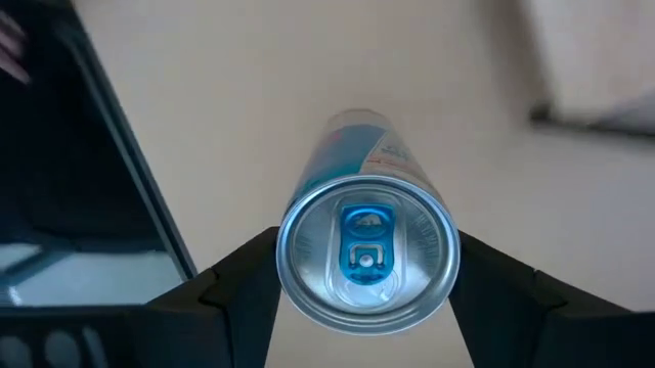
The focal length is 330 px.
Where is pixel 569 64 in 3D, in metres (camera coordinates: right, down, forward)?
(0.120, -0.062, 0.167)

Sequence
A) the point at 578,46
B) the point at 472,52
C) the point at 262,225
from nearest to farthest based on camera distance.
the point at 578,46 → the point at 472,52 → the point at 262,225

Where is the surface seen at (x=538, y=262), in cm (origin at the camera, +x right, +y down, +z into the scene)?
(13.4, 5.0, 21.5)

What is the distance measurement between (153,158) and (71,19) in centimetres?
10.8

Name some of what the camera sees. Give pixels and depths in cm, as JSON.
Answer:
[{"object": "blue can", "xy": [365, 250], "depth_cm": 8.9}]

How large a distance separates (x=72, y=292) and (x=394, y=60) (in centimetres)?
34.3

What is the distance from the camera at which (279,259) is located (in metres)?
0.088

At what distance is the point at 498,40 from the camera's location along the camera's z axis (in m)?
0.195

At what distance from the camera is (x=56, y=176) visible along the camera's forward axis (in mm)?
273

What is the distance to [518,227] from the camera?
0.699 feet

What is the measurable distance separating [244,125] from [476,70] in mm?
152

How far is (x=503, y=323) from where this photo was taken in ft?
0.234

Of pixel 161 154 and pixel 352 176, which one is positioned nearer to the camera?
pixel 352 176

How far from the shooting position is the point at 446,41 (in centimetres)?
19.9

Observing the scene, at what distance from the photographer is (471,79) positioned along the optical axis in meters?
0.201

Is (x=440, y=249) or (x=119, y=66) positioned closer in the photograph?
(x=440, y=249)

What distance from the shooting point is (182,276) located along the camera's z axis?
26.0cm

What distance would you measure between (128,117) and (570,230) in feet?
1.013
